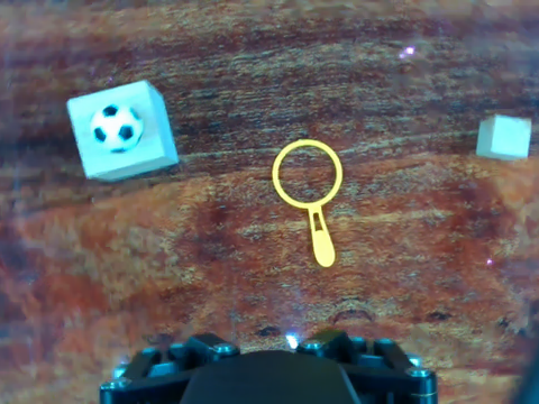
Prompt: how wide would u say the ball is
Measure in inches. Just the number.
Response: 1.5

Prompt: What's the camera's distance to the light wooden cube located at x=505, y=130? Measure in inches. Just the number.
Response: 16.2

